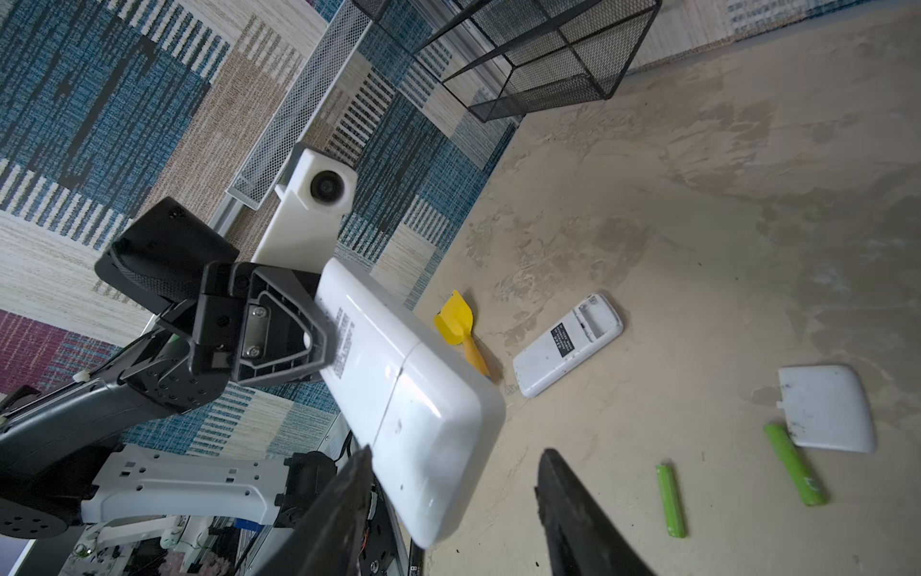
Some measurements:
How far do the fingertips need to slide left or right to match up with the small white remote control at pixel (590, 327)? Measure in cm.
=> 14.7 cm right
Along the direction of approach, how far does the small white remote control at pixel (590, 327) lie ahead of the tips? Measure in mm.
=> ~227 mm
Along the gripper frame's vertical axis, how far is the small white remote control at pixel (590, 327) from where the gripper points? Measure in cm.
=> 10.7 cm down
